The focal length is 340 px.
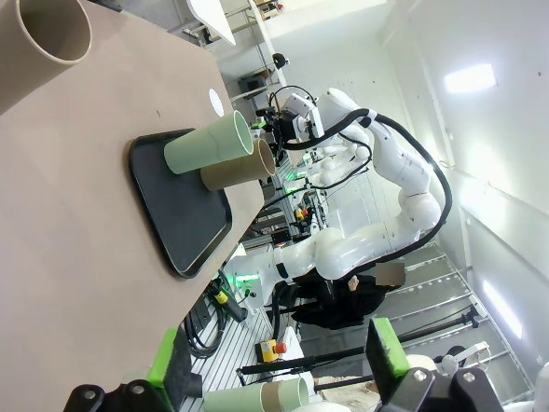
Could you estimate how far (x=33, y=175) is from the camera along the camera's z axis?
0.314 meters

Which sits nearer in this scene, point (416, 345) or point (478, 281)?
point (416, 345)

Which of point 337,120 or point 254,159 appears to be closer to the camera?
point 254,159

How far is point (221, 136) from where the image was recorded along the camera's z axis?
0.581 meters

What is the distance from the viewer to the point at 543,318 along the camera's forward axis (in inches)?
84.42

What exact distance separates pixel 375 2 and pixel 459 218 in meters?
2.924

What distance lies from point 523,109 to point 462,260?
2.824 meters

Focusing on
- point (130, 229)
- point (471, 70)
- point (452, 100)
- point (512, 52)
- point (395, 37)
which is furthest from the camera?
point (395, 37)

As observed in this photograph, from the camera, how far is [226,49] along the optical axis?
385.5 centimetres

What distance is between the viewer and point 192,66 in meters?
0.907

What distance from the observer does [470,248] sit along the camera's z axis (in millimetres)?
3990

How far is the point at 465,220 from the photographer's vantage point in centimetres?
387.7

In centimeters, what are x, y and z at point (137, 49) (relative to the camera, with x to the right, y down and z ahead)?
(-28.5, -32.9, 61.6)

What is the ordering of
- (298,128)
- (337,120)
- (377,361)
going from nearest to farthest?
(377,361), (298,128), (337,120)

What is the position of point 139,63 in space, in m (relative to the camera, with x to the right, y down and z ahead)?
(-0.275, -0.292, 0.611)

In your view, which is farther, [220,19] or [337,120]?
[220,19]

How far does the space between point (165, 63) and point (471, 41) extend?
8.842 feet

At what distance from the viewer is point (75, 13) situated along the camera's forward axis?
0.223 meters

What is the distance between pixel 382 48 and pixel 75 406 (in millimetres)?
5484

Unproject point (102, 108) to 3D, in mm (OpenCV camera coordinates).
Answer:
(-270, -154, 468)

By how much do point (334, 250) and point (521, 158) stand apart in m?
2.167

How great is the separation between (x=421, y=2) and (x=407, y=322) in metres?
3.711

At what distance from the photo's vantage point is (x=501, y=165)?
2.525 meters
